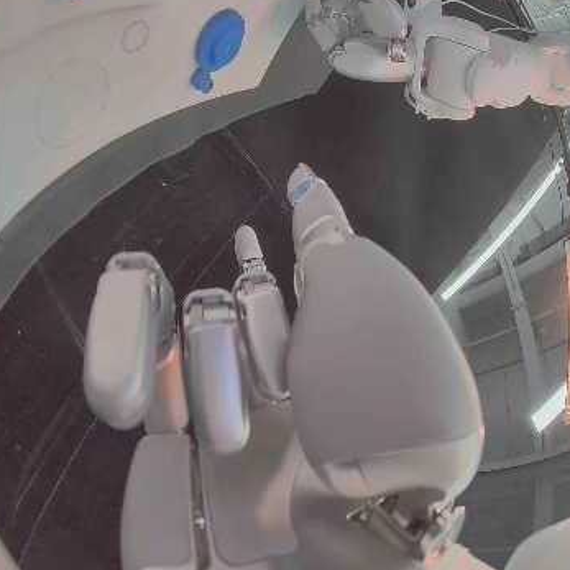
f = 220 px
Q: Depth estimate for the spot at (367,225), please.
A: about 39.7 inches
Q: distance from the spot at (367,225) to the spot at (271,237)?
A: about 18.2 inches
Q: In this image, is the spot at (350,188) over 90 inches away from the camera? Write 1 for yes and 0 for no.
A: 0
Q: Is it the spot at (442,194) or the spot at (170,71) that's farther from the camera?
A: the spot at (442,194)
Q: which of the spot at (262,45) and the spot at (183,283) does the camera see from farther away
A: the spot at (183,283)
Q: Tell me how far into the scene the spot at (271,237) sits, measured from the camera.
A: about 37.0 inches
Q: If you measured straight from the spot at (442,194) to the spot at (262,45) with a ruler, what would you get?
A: about 39.9 inches
